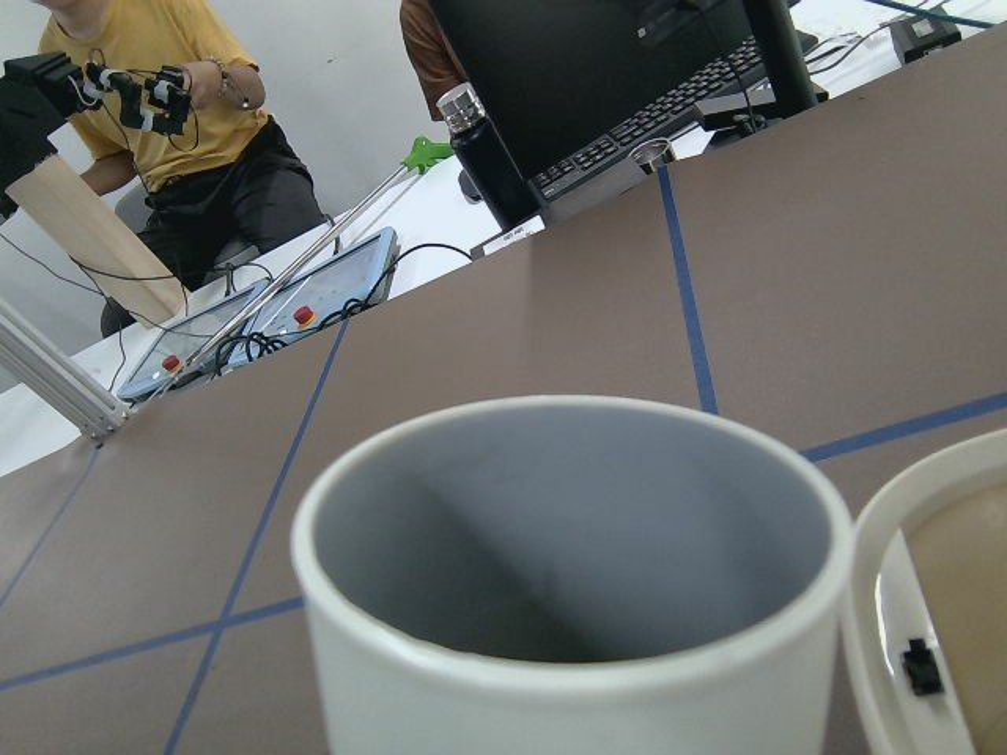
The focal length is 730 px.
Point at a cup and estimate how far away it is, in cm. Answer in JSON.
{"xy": [551, 675], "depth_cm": 9.2}
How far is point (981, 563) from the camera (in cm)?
21.2
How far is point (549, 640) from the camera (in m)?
0.17
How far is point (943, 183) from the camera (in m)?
0.51
